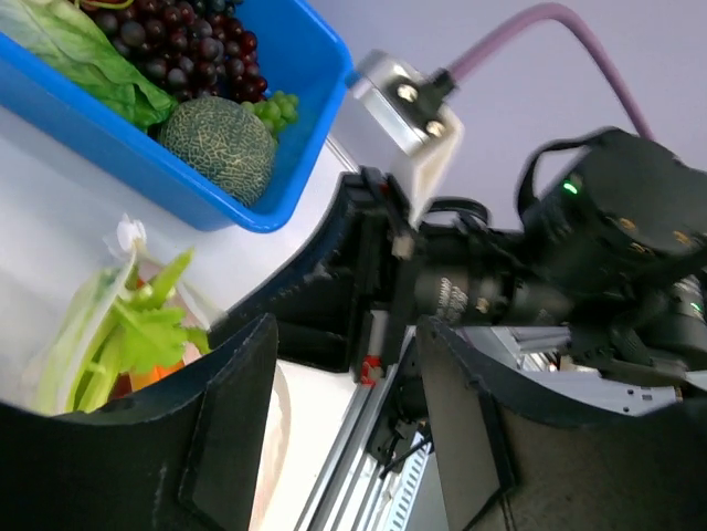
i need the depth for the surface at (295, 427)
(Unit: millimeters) about 512 mm
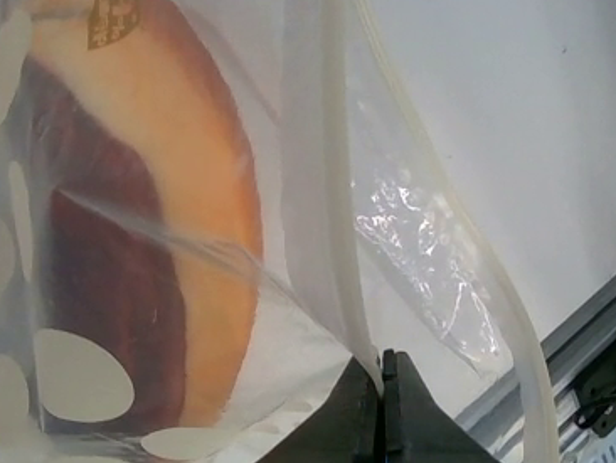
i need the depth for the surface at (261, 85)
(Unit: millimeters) about 337 mm
